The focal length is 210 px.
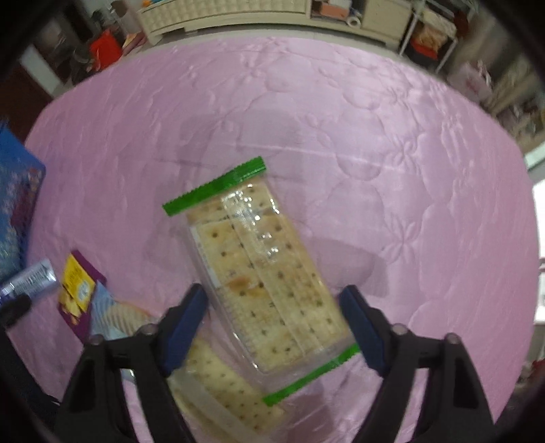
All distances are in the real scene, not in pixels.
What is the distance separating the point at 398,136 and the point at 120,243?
0.711 feet

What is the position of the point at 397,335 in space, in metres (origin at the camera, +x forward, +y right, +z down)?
(0.064, 0.049, 0.041)

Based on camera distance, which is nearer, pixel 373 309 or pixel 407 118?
pixel 373 309

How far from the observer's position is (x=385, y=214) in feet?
0.378

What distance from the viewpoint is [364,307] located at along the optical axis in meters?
0.083

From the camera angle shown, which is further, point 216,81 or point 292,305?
point 216,81

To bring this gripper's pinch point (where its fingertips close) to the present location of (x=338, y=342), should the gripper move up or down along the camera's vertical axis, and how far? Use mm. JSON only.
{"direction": "down", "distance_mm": 24}

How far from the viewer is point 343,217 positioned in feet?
0.379

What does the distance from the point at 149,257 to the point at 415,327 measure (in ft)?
0.573

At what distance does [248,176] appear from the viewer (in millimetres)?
118

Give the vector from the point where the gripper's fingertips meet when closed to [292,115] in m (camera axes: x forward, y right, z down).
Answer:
(0.002, 0.012, -0.118)

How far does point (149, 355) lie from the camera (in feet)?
0.179

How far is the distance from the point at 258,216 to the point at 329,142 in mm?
69

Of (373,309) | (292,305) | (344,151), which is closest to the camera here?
(373,309)

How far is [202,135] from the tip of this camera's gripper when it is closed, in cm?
11.6

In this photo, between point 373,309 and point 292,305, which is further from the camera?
point 292,305

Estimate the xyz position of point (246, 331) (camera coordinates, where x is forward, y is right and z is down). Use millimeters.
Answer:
(101, -14, 53)

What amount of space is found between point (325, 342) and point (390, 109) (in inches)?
7.02

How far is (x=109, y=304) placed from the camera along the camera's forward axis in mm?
102

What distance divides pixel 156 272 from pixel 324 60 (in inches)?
8.92

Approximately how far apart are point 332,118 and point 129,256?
170 mm

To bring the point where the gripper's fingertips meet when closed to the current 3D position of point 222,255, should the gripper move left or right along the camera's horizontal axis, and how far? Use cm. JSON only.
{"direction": "left", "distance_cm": 2.8}

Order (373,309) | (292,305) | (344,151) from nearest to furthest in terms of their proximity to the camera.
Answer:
(373,309), (292,305), (344,151)

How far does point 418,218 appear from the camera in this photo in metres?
0.114

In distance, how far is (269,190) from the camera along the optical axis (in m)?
0.119

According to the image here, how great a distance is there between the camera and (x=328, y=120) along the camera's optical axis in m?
0.130

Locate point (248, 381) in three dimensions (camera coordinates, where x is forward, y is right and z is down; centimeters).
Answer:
(9.7, -1.5, 8.6)
